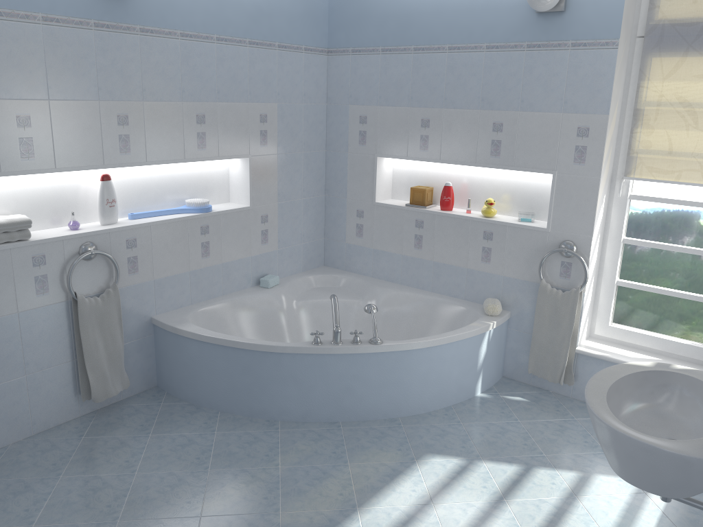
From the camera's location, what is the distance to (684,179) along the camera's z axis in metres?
3.24

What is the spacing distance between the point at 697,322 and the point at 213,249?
9.35 ft

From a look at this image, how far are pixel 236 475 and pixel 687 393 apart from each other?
6.33 feet

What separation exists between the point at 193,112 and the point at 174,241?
763mm

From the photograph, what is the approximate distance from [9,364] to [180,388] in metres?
0.90

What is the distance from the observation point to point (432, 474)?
289cm

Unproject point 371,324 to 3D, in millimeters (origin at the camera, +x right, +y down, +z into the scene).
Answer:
(134, 415, 4161)

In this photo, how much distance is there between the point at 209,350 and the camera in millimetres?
3339

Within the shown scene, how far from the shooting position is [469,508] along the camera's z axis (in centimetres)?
266

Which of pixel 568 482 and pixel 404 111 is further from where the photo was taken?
pixel 404 111

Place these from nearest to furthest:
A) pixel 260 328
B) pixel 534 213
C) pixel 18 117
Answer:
pixel 18 117 → pixel 534 213 → pixel 260 328

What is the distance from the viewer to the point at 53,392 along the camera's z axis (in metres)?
3.17

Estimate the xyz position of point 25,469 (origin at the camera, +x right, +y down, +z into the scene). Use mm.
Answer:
(-1519, 962, 2839)

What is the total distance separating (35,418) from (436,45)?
10.2 feet

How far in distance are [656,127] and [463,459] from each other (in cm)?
203

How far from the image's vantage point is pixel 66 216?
128 inches

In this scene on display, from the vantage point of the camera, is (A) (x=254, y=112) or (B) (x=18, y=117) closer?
(B) (x=18, y=117)

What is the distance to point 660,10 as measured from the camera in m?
3.16

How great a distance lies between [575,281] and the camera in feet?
11.6

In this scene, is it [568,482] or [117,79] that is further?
[117,79]

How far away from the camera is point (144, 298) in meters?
3.50

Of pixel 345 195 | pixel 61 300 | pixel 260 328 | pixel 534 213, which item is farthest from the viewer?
pixel 345 195

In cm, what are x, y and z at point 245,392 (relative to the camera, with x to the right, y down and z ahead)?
(-58, 70, 332)
